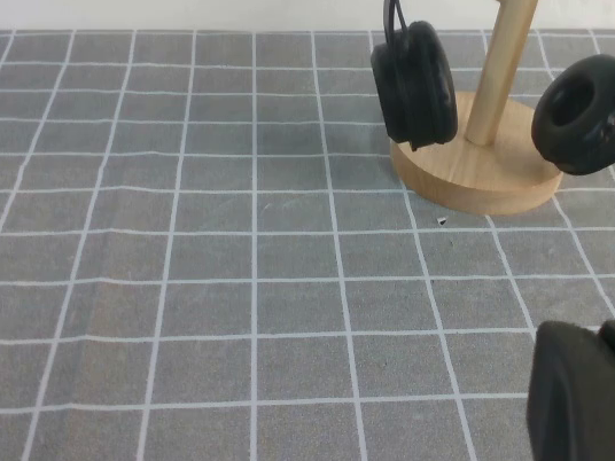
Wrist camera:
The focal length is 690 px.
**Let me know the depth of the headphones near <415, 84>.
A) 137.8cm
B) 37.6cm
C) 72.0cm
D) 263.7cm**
B

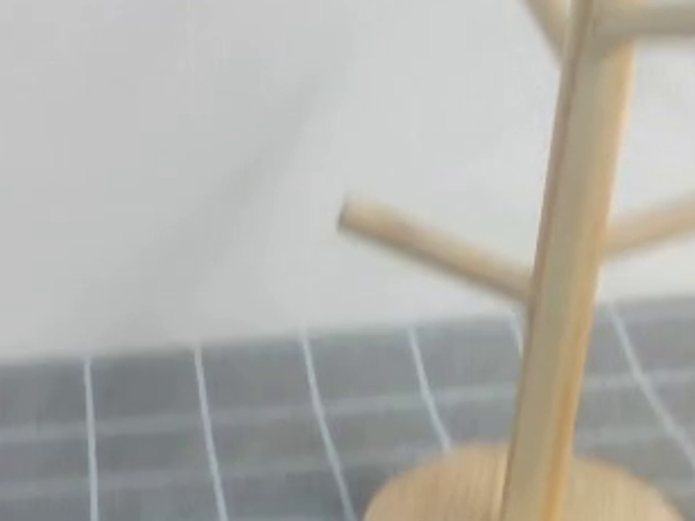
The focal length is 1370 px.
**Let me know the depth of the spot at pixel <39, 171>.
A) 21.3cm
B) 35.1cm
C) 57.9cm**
C

